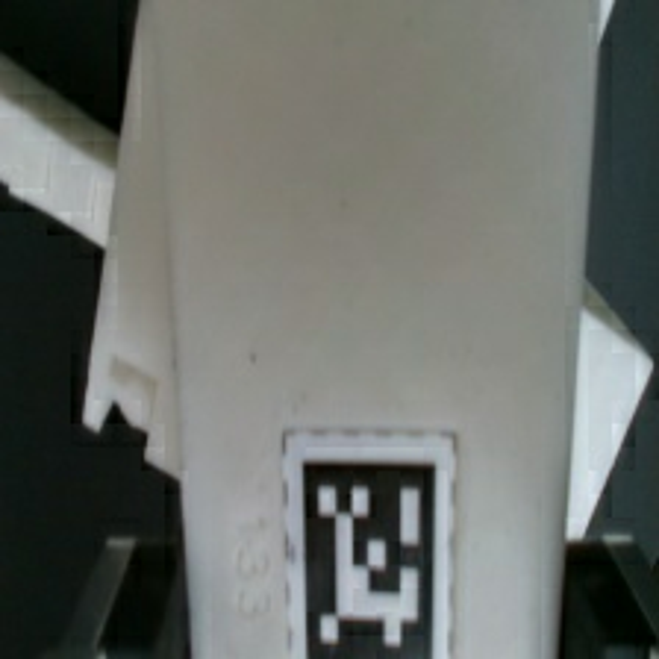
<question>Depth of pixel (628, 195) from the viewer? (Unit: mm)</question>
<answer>~237 mm</answer>
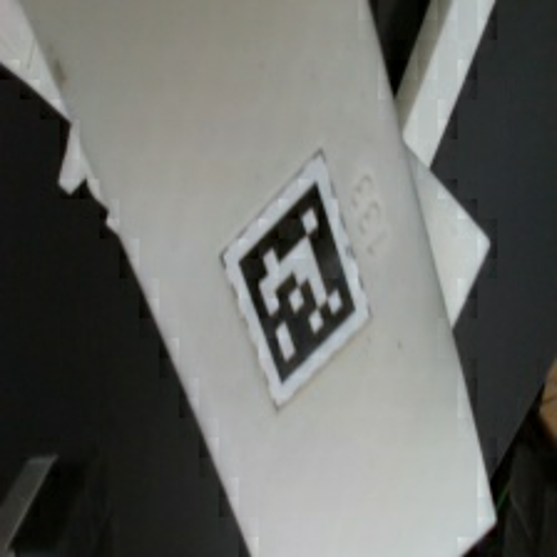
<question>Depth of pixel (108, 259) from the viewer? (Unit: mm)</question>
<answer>~254 mm</answer>
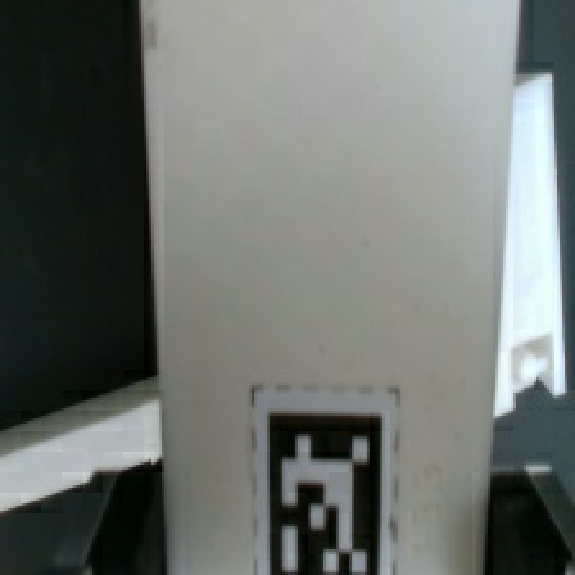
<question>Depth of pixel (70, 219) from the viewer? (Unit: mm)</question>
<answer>~257 mm</answer>
